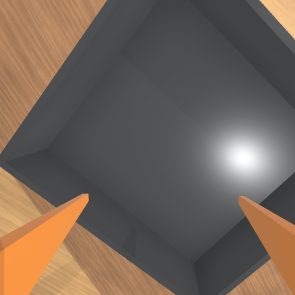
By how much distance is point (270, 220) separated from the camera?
0.250 ft

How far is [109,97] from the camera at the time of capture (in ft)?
0.636

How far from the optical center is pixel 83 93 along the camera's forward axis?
7.34 inches

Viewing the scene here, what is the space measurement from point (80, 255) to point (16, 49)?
260 mm

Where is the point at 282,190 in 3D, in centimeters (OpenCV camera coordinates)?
(15.5, 4.9, 18.6)

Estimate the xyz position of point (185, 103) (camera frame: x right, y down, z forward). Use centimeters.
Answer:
(4.2, -4.8, 18.6)

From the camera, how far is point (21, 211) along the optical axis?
0.242 meters

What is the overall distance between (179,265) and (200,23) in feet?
0.871

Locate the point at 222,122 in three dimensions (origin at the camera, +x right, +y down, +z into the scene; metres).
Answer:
(0.084, -0.028, 0.186)

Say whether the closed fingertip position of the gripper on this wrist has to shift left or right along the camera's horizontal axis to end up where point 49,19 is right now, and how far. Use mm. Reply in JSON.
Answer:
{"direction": "left", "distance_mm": 110}

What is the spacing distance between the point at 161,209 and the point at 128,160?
2.91 inches

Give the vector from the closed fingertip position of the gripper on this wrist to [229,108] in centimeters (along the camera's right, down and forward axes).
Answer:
(7.8, -7.6, 6.6)

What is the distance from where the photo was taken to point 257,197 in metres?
0.199

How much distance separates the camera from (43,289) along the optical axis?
26.7 centimetres

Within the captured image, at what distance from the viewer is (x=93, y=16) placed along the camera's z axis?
0.181 meters

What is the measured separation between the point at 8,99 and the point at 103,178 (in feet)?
0.446

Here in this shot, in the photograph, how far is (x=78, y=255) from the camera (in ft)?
0.810

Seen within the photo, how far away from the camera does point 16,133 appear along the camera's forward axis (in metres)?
0.155

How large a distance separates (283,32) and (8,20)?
25.4 centimetres

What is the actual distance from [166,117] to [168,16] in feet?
0.324
